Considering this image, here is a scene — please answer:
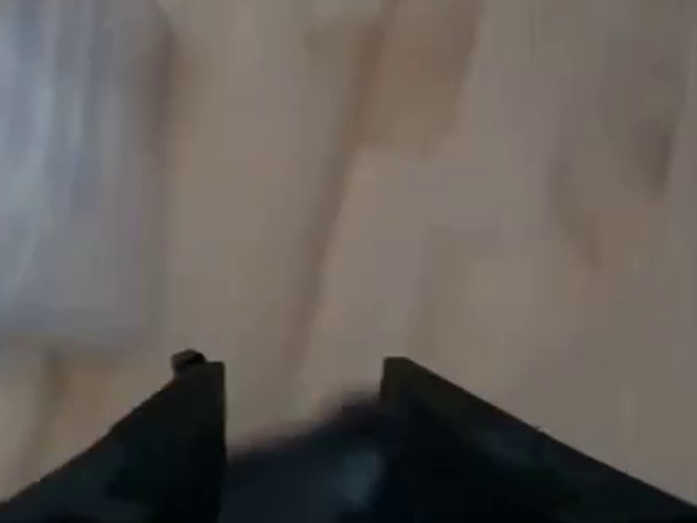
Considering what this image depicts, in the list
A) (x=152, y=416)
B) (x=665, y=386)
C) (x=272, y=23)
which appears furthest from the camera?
(x=272, y=23)

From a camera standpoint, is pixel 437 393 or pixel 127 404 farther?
pixel 127 404

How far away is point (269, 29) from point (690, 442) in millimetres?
264

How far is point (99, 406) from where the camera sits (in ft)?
0.908

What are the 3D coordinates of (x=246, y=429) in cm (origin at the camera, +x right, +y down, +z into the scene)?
(-4.5, 7.4, 26.4)

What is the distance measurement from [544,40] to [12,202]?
28.3cm

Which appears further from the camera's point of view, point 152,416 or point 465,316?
point 465,316

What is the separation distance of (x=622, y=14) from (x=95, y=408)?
0.302 metres

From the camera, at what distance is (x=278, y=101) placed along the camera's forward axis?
310mm

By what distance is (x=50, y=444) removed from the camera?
0.901 ft

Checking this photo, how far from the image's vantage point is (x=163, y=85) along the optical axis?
0.324 metres

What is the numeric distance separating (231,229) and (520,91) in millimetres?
146

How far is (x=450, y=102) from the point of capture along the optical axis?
295 millimetres

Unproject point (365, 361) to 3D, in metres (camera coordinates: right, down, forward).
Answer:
(0.006, 0.043, 0.265)

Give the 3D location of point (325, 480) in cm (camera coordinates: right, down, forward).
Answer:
(-1.0, 9.1, 25.2)

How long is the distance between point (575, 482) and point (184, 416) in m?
0.046

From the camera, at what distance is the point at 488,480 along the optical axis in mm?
69

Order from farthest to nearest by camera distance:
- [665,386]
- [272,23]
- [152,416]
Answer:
[272,23], [665,386], [152,416]

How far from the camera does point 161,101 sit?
32.2 cm

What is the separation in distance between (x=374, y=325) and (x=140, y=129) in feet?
0.541

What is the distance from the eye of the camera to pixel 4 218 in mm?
315

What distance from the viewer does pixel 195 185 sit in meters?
0.303
